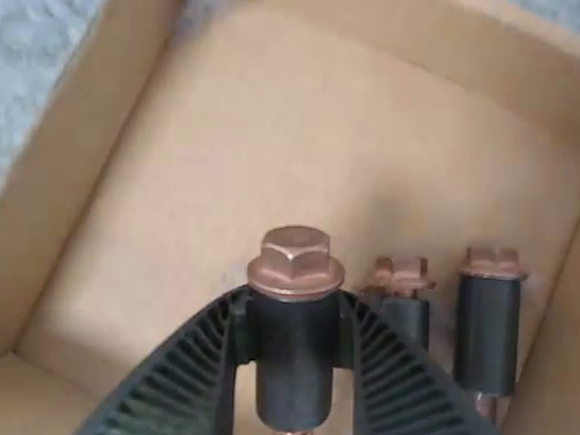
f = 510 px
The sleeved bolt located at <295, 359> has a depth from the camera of 11.7 centimeters.
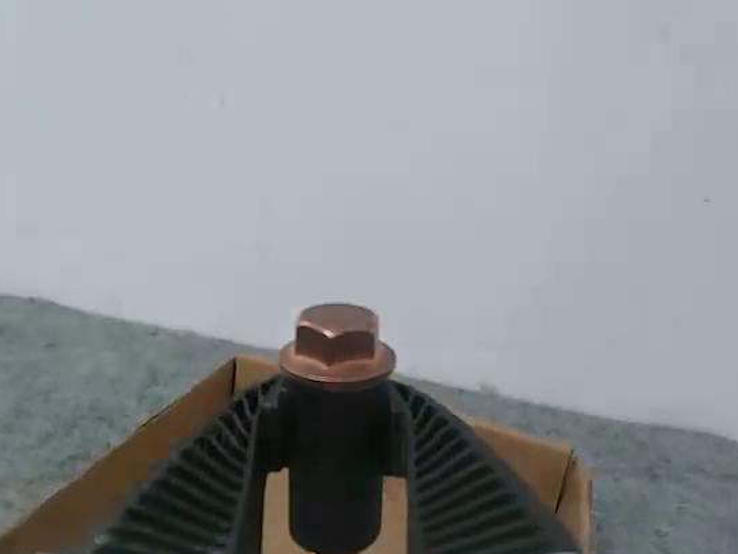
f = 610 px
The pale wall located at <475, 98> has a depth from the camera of 32.2 centimeters.
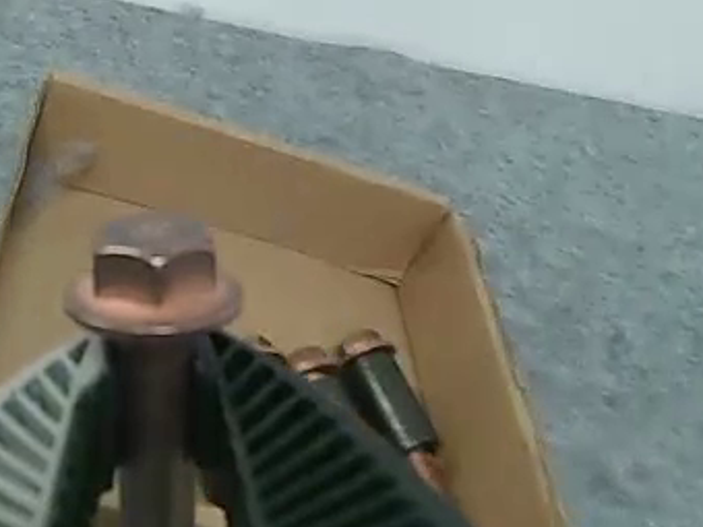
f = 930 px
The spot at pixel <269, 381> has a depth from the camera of 11.2 centimeters.
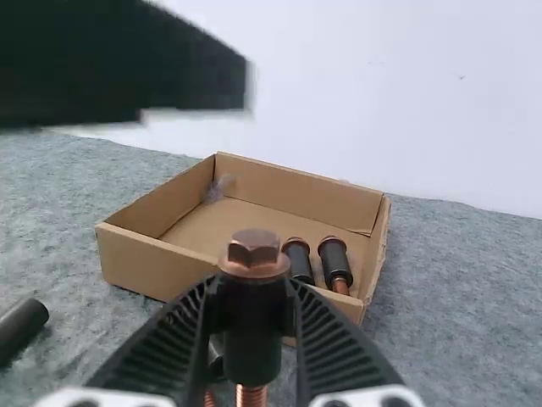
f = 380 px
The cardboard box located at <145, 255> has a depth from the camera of 20.7 centimeters.
